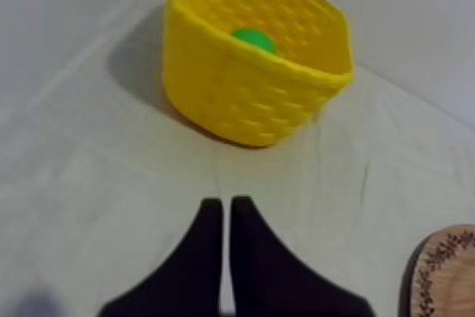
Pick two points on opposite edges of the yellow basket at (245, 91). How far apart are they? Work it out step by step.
Physical size ~ 17.7 cm
Opposite edges: (165, 7), (327, 99)
Apparent size = sqrt((327 - 165)**2 + (99 - 7)**2) = 186 px
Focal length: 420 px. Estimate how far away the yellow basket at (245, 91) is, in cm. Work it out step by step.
Depth = focal length * physical size / apparent size = 420 * 17.7 / 186 = 40.0 cm
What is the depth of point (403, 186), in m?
0.487
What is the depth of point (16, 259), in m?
0.275
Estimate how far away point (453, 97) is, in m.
0.655
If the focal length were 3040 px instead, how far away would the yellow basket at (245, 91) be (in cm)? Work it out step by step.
Depth = focal length * physical size / apparent size = 3040 * 17.7 / 186 = 289.3 cm
